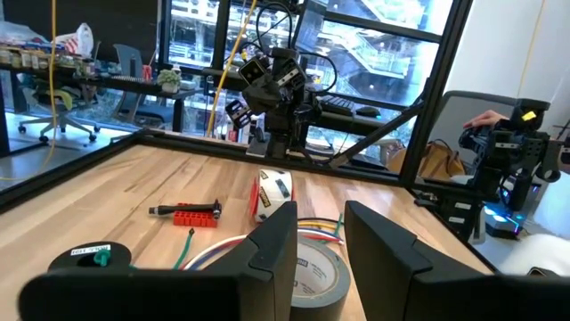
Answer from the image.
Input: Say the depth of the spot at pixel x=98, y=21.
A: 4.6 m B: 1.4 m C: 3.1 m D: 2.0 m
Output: C
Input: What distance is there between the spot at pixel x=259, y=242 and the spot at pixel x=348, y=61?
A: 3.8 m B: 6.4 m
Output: A
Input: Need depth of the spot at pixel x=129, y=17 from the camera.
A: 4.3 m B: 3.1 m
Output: B
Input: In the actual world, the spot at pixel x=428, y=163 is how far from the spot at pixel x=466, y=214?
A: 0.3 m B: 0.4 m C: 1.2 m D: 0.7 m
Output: D
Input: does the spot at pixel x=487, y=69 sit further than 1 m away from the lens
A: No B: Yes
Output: B
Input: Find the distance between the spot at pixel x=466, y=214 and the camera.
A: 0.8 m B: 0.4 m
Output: A
